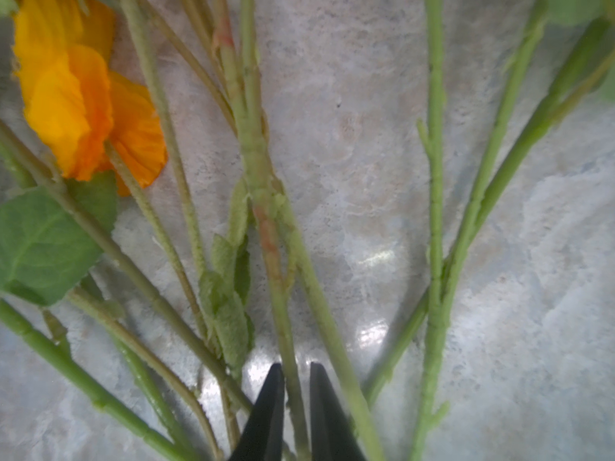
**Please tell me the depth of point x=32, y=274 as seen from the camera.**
0.079 meters

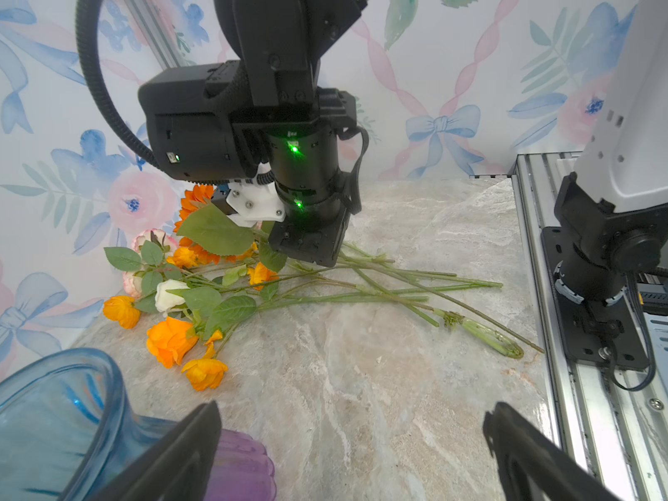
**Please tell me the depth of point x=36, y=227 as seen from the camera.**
0.490 meters

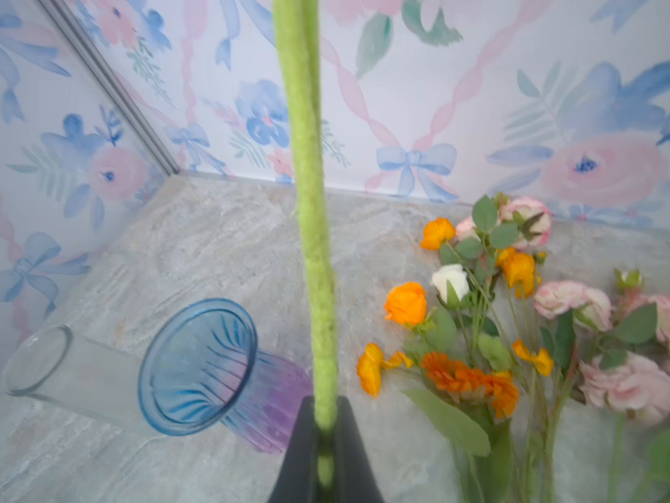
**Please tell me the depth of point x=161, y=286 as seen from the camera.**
0.562 meters

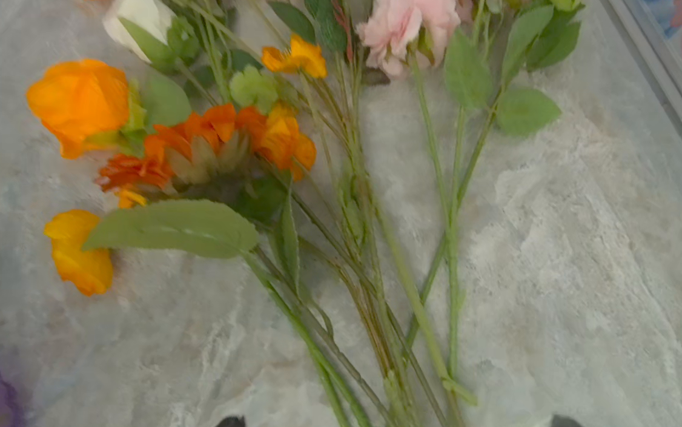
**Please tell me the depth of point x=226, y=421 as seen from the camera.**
0.098 meters

